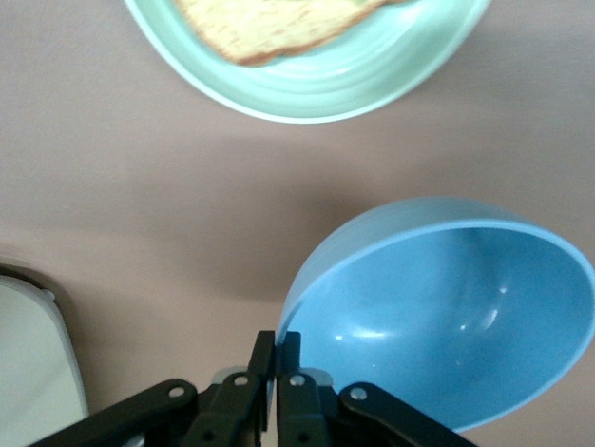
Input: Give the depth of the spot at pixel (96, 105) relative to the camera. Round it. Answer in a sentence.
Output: It's roughly 24 centimetres from the lens.
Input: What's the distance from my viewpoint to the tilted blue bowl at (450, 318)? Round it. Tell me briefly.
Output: 20 centimetres, roughly.
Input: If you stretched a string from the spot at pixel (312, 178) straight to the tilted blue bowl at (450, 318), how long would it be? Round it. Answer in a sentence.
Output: That's roughly 12 centimetres.
